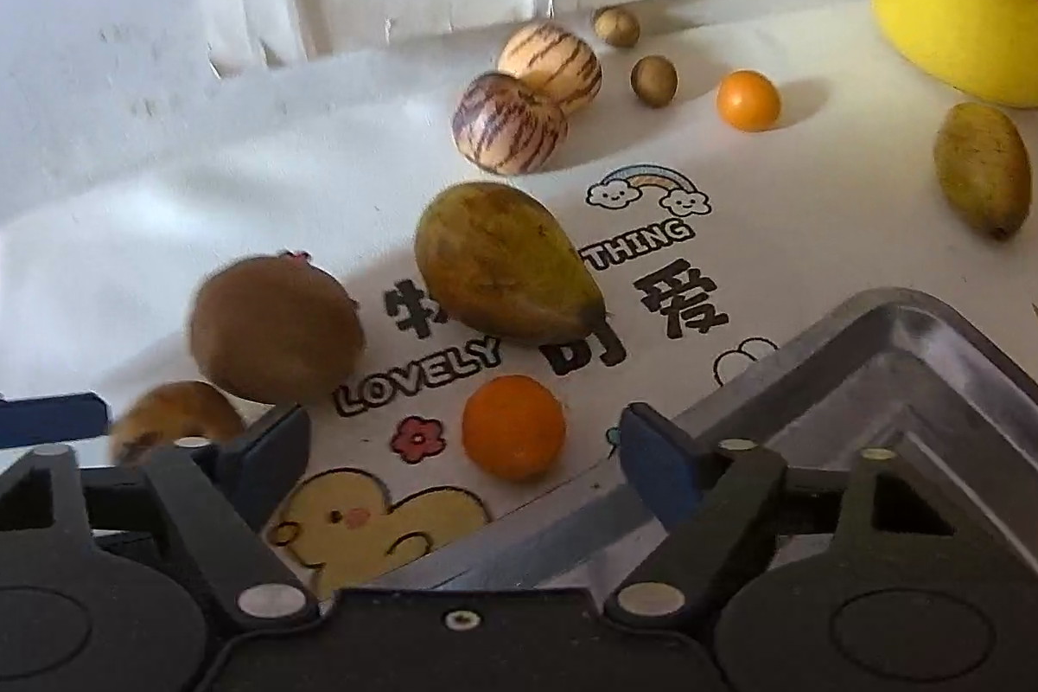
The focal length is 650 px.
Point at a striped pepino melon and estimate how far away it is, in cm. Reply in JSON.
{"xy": [506, 124], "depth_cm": 27.5}
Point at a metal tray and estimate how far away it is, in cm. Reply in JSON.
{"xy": [894, 371], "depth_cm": 20.0}
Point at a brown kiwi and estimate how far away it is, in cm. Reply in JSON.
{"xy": [275, 332], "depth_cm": 19.9}
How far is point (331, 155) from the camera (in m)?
0.33
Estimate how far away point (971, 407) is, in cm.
18.1
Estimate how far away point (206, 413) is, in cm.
18.6
